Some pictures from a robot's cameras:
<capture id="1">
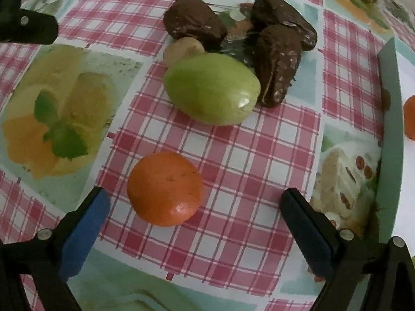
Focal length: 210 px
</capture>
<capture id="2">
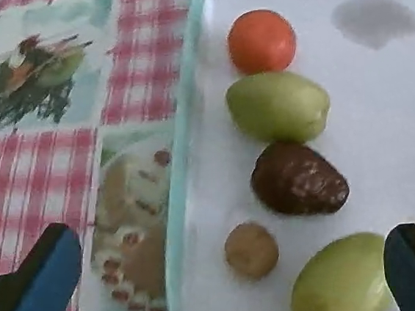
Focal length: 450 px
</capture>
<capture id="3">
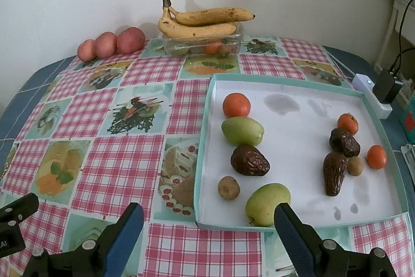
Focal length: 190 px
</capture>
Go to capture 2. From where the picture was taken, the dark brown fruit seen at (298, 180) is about 0.198 m away.
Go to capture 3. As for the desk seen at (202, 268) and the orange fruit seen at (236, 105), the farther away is the orange fruit.
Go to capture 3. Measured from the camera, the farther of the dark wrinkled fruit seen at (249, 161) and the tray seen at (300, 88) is the tray.
